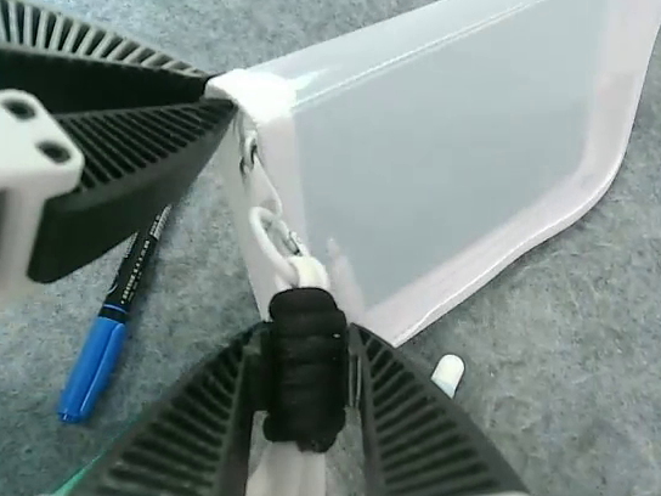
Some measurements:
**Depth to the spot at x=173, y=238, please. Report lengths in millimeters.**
246 mm

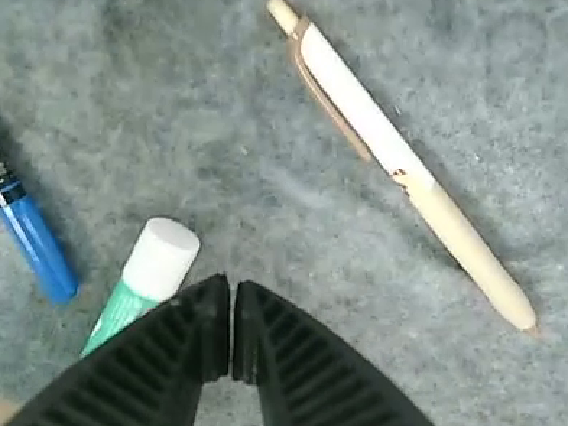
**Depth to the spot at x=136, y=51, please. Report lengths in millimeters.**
206 mm

